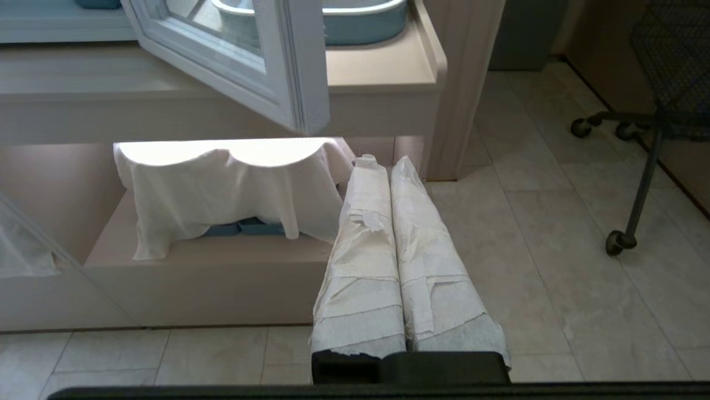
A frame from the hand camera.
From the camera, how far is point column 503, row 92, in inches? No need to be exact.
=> 79
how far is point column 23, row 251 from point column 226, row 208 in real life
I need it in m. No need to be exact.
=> 0.52
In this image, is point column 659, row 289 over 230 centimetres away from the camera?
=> No.
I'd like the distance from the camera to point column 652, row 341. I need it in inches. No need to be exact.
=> 46
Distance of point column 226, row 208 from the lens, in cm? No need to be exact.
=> 88
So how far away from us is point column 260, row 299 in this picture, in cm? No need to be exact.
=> 106
